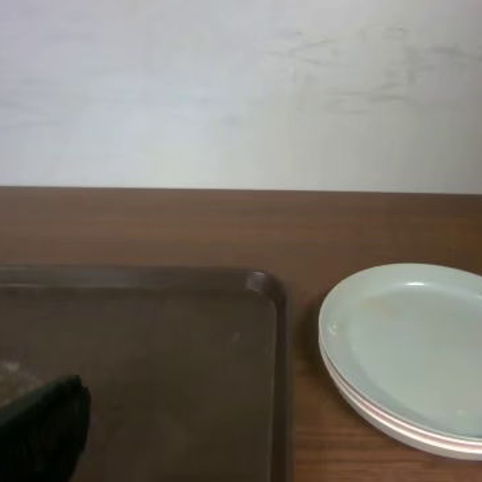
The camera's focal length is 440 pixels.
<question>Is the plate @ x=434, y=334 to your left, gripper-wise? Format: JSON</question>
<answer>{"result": false}</answer>
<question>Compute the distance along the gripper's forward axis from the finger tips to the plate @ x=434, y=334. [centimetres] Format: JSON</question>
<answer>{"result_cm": 22.2}</answer>
